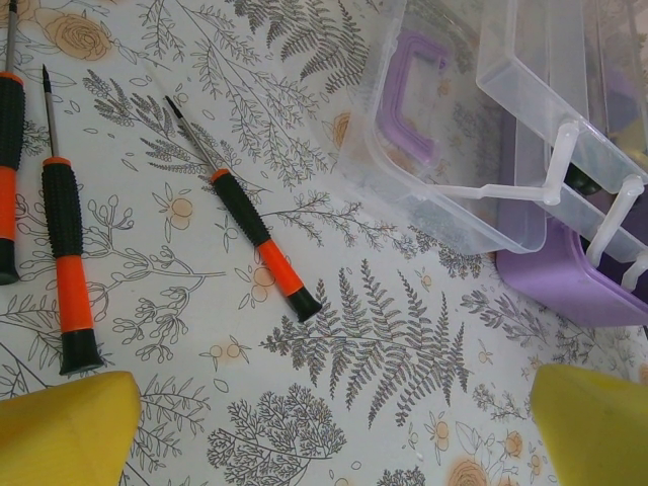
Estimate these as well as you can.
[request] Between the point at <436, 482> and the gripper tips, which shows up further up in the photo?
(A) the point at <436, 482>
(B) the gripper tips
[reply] (B) the gripper tips
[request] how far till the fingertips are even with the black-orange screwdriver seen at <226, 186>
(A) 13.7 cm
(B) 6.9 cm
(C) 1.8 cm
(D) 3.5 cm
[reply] (A) 13.7 cm
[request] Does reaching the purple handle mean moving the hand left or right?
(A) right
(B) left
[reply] (A) right
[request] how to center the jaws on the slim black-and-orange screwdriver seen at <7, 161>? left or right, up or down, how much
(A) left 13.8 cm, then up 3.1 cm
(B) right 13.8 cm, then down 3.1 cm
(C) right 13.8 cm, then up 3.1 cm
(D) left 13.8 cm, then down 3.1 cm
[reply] (A) left 13.8 cm, then up 3.1 cm
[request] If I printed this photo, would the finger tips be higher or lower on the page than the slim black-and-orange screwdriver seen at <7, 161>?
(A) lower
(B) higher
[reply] (A) lower
